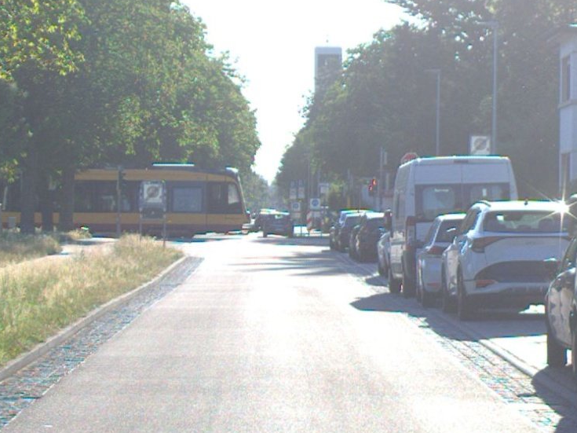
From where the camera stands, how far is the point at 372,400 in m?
21.4

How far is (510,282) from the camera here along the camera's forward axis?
36481mm

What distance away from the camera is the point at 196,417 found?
63.9 ft

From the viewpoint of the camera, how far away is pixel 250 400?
2123cm

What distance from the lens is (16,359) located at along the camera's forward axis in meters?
24.6

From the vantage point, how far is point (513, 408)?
2101 centimetres

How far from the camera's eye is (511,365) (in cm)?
2712

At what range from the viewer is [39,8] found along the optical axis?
2010 inches

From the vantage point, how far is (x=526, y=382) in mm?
24542
